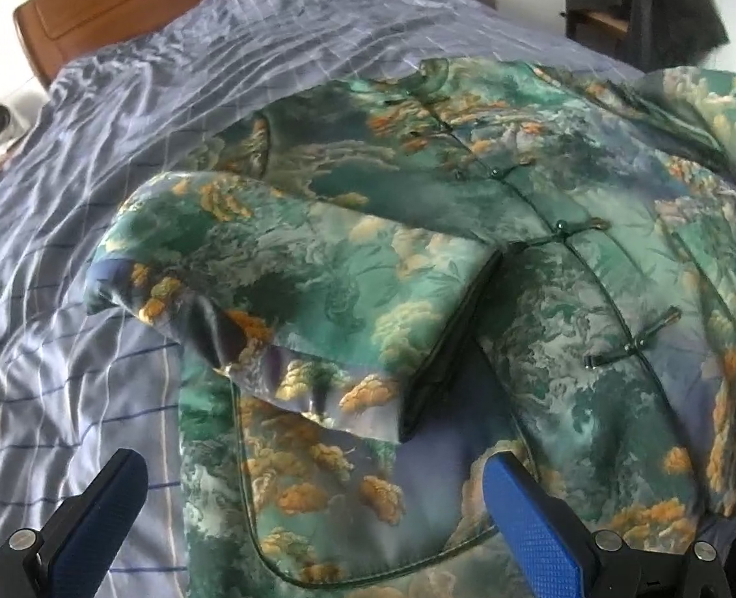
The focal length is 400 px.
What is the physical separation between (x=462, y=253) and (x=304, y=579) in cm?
19.4

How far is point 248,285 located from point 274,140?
228mm

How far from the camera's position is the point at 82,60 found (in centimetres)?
109.6

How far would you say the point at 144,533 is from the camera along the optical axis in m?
0.18

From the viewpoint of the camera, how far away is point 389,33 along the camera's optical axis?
2.533ft

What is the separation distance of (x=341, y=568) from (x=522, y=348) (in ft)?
0.48

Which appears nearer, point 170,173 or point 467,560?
point 467,560

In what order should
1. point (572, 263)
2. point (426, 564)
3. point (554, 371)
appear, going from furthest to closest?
point (572, 263), point (554, 371), point (426, 564)

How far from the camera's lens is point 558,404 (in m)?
0.19

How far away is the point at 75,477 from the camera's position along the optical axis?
204 millimetres

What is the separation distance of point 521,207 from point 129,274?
0.28 meters

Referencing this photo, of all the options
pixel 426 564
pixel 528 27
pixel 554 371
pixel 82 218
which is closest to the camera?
pixel 426 564

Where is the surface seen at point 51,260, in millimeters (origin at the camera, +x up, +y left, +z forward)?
(55, 357, 357)

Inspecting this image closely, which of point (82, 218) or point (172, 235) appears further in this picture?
point (82, 218)

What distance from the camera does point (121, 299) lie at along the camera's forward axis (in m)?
0.20

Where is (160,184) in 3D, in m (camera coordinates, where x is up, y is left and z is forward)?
(0.110, 0.186, 0.324)

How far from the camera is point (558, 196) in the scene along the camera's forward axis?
29.4cm

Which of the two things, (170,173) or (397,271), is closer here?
(397,271)

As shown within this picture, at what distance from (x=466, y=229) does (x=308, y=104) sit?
29.4cm

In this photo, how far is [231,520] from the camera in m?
0.16

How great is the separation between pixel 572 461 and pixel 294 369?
15.0 centimetres

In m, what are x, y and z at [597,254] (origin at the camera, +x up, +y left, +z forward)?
(0.034, -0.160, 0.248)

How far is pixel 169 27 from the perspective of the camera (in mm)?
1232
